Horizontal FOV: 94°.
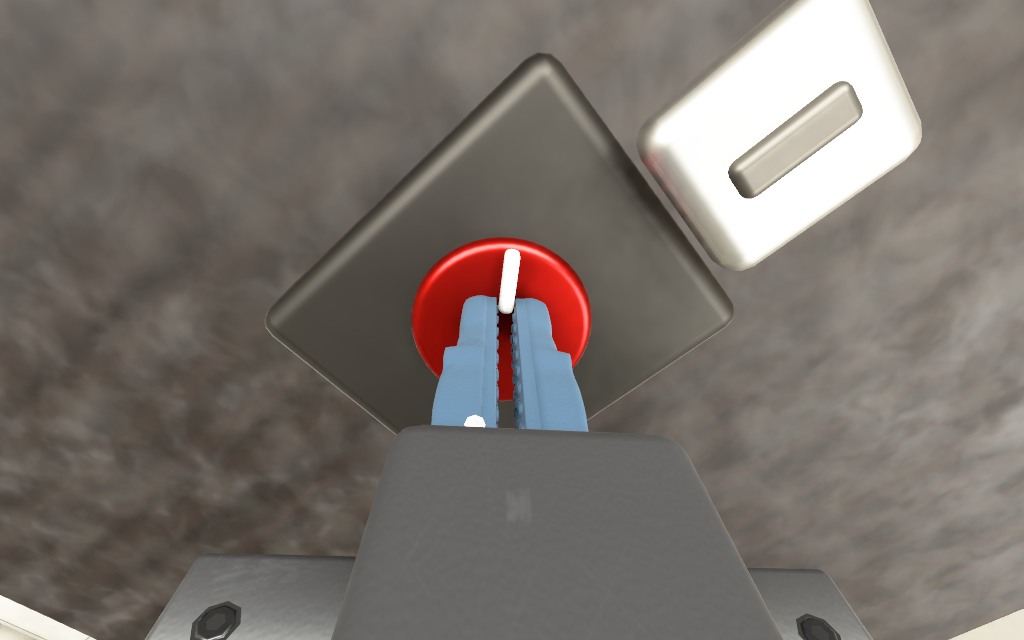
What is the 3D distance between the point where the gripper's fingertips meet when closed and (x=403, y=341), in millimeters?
39

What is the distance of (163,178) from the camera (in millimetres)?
278

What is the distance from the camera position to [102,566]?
41.9 cm

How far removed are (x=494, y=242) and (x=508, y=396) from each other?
0.061m

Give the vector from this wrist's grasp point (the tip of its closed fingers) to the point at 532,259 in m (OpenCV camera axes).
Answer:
(0.010, -0.020, -0.009)

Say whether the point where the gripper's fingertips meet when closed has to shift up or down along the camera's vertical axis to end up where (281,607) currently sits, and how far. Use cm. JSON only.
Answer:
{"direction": "down", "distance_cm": 3.3}

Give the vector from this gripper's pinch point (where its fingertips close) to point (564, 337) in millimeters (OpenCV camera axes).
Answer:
(22, 7, 4)

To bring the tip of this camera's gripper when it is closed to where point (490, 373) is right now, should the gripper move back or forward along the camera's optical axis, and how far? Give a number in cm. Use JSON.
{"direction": "back", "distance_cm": 4.9}

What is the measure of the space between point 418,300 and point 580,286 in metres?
0.057

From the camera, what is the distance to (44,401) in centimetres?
34.2

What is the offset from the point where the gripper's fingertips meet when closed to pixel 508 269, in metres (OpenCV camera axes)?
(0.002, -0.016, -0.016)

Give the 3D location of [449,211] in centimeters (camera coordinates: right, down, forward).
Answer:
(-2.0, -3.6, 15.6)

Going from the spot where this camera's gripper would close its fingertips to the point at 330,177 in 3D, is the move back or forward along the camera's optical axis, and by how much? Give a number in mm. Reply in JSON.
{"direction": "forward", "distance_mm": 111}

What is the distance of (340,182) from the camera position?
0.281m

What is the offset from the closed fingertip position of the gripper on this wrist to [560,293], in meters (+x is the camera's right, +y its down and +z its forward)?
(0.020, -0.009, -0.004)

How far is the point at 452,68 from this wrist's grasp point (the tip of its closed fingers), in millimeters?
164

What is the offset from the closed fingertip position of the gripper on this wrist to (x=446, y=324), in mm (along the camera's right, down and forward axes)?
(-21, 2, 0)

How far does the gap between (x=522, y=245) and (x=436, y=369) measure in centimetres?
5.7

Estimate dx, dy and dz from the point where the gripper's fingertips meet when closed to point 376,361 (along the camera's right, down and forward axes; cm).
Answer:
(-4.9, 1.6, 1.1)

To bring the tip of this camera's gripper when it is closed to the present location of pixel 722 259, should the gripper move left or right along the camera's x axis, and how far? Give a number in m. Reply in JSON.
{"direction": "right", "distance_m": 0.065}
